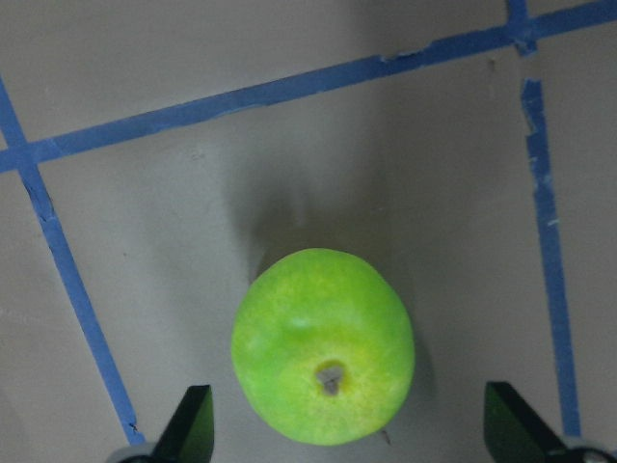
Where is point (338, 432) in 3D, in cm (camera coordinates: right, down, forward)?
(0.9, 8.2, 18.2)

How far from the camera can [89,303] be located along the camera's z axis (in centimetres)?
23.7

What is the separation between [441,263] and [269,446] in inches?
5.70

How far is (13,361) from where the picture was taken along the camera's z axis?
24.7cm

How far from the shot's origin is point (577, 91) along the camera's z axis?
207 millimetres

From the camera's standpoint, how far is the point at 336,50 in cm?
20.2

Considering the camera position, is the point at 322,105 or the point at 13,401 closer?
the point at 322,105

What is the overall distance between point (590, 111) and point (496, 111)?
45 mm

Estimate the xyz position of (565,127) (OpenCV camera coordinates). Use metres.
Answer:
(0.118, -0.049, 0.212)

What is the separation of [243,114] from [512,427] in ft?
0.54

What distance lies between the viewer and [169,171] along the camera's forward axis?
217 mm

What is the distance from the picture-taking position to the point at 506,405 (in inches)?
4.87

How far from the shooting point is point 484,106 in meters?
0.21

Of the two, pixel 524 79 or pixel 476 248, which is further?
pixel 476 248

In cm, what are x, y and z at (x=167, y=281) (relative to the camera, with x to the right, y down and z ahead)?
(-7.7, 2.6, 23.3)

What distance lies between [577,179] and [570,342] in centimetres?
9.0

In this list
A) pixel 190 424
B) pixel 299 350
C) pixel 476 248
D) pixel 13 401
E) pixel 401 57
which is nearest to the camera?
pixel 190 424

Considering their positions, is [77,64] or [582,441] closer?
[77,64]

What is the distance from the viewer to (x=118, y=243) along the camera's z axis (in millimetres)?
227

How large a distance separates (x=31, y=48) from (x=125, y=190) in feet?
0.24

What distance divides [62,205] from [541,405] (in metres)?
0.28

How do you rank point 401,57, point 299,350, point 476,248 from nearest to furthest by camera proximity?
1. point 299,350
2. point 401,57
3. point 476,248

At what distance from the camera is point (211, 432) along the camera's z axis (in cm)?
13.7
